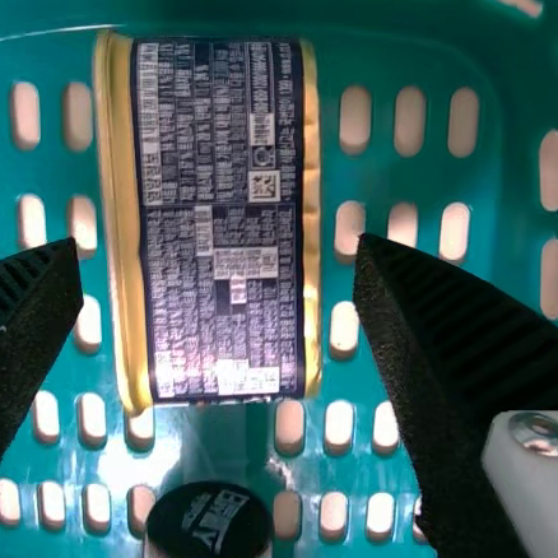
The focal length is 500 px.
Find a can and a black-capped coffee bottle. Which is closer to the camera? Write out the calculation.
Can: at (226, 222), depth ≈ 11.5 cm
Black-capped coffee bottle: at (209, 524), depth ≈ 14.9 cm
Depths: 11.5 < 14.9
Closer: can
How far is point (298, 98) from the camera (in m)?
0.11
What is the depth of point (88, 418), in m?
0.18
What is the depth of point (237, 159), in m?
0.11
